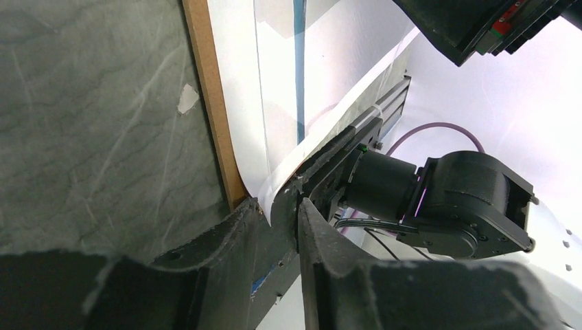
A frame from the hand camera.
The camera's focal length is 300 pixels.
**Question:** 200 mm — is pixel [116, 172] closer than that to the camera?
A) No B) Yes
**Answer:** B

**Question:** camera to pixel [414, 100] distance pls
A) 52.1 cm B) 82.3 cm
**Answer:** A

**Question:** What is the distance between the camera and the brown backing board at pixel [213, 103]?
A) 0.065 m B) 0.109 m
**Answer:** B

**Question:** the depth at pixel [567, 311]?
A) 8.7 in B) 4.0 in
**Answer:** A

